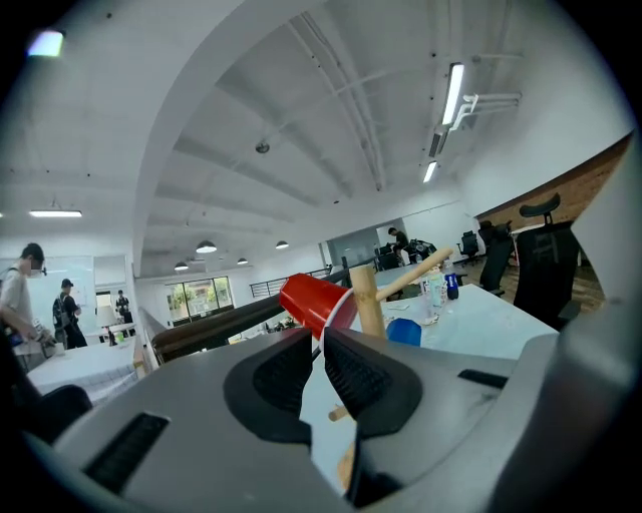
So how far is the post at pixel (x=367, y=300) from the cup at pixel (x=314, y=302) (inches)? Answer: ~2.0 in
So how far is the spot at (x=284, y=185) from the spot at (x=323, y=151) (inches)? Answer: ~65.4 in
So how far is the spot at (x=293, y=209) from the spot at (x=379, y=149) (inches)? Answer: ~150.6 in
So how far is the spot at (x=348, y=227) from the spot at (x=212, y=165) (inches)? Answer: ~189.2 in
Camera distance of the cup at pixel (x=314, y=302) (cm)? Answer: ~14.6 cm
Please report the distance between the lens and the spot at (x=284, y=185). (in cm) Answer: ~437.6 cm
